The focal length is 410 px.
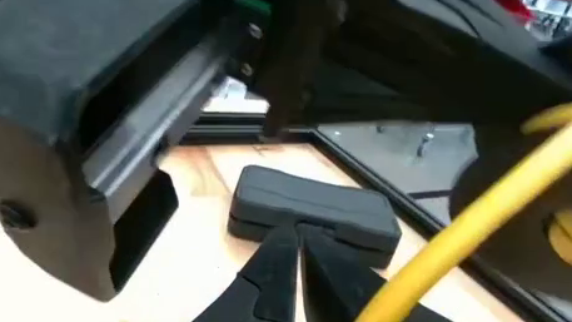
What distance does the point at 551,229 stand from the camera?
10.4 cm

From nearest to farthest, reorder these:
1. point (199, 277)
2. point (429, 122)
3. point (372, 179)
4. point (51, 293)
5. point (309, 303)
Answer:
point (309, 303) < point (429, 122) < point (51, 293) < point (199, 277) < point (372, 179)

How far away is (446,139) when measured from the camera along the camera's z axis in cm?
336.5

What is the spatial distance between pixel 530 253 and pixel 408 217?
0.36 m

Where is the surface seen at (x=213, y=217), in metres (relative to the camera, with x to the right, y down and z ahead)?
(-0.070, 0.054, 0.383)

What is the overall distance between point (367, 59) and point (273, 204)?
0.26 metres

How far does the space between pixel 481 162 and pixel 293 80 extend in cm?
6.1

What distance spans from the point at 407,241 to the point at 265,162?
0.636ft

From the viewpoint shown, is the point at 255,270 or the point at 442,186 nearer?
the point at 255,270

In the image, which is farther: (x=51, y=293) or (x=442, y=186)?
(x=442, y=186)

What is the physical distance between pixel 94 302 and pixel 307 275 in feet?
0.75

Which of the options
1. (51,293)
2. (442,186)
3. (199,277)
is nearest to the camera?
(51,293)

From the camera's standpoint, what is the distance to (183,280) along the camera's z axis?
30.2 centimetres

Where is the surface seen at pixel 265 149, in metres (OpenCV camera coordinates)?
(-0.028, -0.015, 0.549)

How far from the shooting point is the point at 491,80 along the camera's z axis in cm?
10.6

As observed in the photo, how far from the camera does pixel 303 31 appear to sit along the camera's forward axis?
92mm

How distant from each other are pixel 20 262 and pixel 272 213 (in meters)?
0.20

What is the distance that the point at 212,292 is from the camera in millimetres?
298

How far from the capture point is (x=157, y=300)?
0.28 meters

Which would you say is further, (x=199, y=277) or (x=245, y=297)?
(x=199, y=277)

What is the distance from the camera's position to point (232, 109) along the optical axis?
61.2 centimetres

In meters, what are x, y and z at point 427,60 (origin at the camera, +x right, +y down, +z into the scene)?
(0.035, -0.025, 0.105)

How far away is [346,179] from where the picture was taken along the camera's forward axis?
523 millimetres
